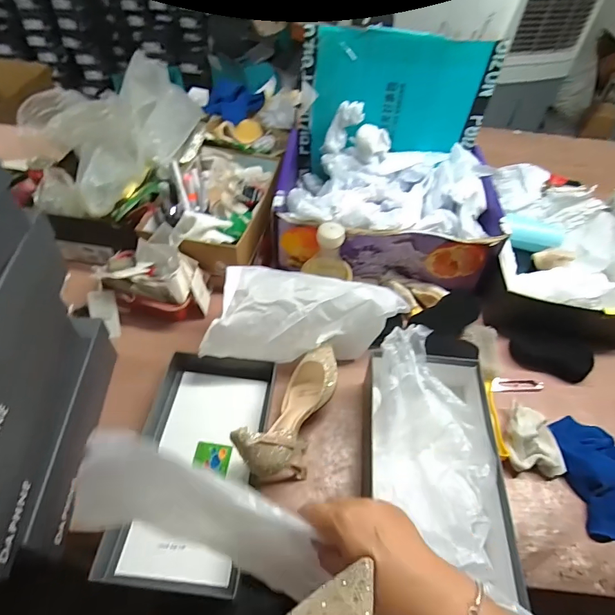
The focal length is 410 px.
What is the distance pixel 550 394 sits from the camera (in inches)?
26.33

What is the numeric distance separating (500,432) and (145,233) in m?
0.658

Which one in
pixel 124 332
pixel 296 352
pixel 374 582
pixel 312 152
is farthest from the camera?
pixel 312 152

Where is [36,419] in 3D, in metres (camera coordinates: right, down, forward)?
(-0.295, 0.123, 0.448)

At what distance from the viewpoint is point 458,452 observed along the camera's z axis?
1.750 ft

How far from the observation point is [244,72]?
6.915 feet

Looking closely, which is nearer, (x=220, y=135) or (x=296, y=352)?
(x=296, y=352)

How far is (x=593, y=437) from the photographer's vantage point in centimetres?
60.6

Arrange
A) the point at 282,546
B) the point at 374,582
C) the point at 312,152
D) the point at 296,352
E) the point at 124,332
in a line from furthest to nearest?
1. the point at 312,152
2. the point at 124,332
3. the point at 296,352
4. the point at 282,546
5. the point at 374,582

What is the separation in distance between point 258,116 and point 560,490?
0.962 m

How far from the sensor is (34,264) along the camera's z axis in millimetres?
449

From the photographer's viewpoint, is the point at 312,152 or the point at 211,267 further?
the point at 312,152

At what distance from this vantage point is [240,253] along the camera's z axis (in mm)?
711

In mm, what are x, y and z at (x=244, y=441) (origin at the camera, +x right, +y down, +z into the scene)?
(-72, 153, 467)

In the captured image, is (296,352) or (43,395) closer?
(43,395)

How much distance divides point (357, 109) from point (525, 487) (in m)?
0.696

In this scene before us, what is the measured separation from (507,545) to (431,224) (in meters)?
0.495

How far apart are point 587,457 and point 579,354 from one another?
0.169 metres

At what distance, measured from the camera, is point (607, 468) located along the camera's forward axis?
1.831 ft

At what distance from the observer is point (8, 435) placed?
39.4 centimetres

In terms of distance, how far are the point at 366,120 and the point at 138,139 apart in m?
0.433

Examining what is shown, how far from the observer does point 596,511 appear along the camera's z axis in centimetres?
54.1

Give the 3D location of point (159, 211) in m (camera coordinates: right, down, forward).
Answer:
(-0.273, -0.176, 0.755)
